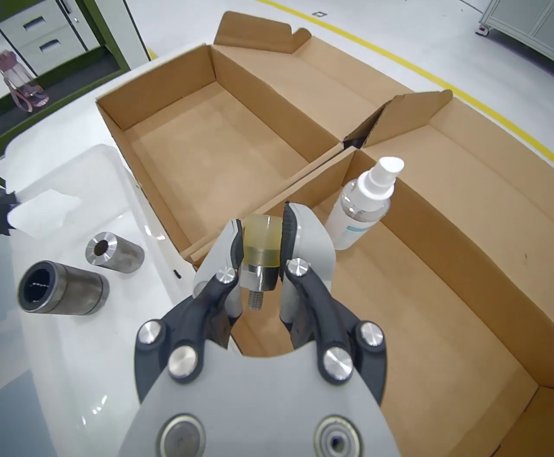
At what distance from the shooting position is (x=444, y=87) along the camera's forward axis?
4.244 feet

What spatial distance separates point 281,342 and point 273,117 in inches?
11.88

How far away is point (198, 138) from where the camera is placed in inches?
13.50

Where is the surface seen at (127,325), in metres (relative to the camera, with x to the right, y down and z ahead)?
(-0.163, 0.122, 0.235)

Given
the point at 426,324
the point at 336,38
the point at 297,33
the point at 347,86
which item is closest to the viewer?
the point at 426,324

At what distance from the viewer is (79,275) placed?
0.716 feet

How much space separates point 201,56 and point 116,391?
49.7 cm

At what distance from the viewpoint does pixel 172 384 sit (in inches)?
2.09

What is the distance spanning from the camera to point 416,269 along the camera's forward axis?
0.229 m

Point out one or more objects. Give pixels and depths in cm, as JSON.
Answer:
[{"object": "spray bottle", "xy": [362, 209], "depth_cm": 15.8}]

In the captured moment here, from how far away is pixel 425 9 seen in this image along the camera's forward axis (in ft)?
6.300

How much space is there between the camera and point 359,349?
6.6cm

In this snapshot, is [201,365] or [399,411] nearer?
[201,365]

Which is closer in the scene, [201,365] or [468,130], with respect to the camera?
[201,365]

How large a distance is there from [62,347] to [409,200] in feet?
1.389

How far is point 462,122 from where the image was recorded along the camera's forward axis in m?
0.299

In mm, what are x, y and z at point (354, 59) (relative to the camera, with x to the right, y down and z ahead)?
(178, -329, 402)

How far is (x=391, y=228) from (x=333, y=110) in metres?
0.174
